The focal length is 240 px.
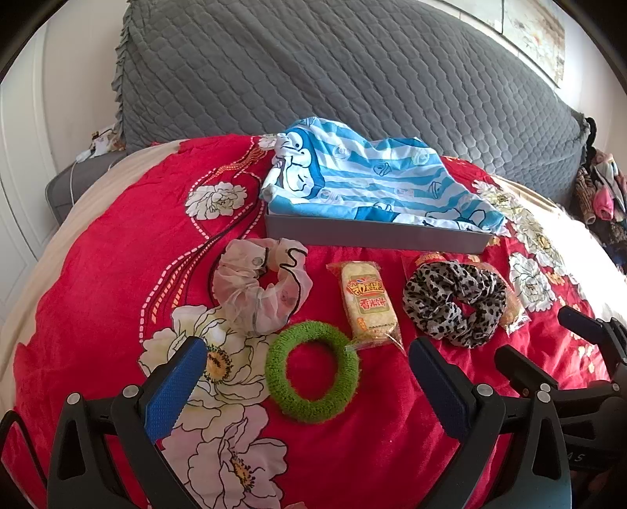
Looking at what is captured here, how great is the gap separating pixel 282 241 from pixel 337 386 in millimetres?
127

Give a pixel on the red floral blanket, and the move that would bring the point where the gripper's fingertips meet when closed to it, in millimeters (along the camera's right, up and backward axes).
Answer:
(118, 243), offset (-238, 66, -100)

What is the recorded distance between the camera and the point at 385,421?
0.14m

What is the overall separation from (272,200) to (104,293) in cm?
20.5

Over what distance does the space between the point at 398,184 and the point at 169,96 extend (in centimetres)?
64.9

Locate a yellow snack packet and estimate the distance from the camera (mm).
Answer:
(368, 302), 195 mm

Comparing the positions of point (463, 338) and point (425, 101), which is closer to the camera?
point (463, 338)

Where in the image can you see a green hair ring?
(312, 372)

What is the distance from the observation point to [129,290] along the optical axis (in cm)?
19.3

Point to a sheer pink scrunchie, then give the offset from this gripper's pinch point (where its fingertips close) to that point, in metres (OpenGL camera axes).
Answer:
(261, 290), offset (-0.040, 0.017, -0.065)

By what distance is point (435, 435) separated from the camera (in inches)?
5.05

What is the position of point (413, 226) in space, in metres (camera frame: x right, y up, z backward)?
(0.117, 0.048, -0.255)

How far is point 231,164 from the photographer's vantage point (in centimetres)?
39.0

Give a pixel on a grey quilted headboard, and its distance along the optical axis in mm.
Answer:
[333,71], 483 mm

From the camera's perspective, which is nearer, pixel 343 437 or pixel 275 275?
pixel 343 437

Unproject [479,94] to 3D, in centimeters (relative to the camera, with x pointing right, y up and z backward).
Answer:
(55.9, 57.2, -48.7)

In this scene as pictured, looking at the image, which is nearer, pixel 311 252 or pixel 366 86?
pixel 311 252

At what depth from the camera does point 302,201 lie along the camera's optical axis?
0.25 m

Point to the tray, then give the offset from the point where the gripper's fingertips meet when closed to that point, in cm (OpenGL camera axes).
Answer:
(372,233), offset (7.1, 7.4, -13.4)

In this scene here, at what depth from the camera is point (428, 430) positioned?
0.434 feet

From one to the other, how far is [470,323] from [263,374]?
183mm

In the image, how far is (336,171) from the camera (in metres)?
0.41

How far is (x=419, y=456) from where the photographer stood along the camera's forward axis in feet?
0.39
